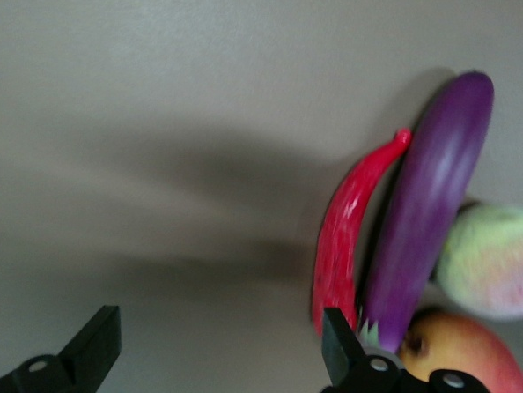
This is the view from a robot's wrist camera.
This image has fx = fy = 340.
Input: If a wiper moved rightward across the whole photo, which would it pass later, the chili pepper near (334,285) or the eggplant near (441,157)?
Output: the eggplant
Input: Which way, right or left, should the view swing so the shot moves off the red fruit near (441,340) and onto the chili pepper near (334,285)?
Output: left
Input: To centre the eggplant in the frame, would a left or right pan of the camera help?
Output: right
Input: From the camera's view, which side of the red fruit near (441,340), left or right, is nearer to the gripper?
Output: left
